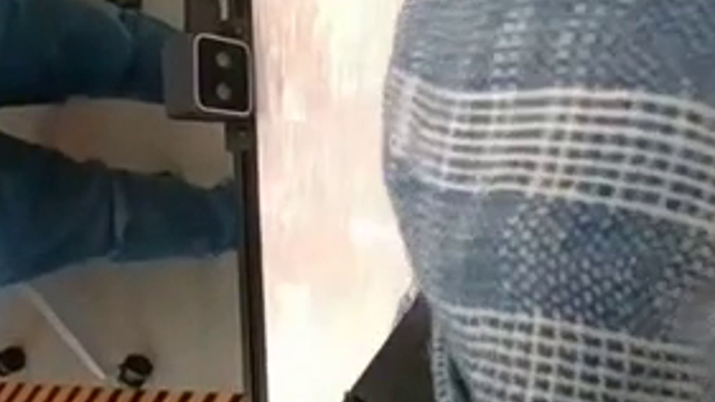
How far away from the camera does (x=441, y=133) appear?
66mm

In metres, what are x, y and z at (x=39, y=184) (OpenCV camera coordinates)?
(-0.384, -0.020, 1.017)

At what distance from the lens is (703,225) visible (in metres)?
0.060

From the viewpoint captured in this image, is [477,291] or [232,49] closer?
[477,291]

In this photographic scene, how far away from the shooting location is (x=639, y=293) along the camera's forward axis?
0.198 ft

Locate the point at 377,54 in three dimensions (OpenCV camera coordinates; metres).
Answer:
(0.012, -0.080, 0.450)

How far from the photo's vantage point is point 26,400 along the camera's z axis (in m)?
1.911

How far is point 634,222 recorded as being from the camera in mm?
60

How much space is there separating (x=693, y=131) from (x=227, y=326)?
1581 mm

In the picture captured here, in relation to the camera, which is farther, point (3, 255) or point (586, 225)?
point (3, 255)

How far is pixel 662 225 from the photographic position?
60 millimetres

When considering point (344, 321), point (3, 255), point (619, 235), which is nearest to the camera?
point (619, 235)

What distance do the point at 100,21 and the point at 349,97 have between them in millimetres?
755

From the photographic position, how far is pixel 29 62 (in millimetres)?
994

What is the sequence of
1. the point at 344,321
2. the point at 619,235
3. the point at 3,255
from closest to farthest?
the point at 619,235, the point at 344,321, the point at 3,255

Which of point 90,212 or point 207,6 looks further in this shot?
point 90,212

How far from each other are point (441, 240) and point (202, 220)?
1.305 meters

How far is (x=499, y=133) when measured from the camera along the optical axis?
62mm

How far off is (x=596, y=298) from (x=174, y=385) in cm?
169.5

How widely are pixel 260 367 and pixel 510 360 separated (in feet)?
1.474

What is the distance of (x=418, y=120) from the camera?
69 mm

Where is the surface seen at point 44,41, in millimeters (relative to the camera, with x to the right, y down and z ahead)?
(-375, -192, 1004)
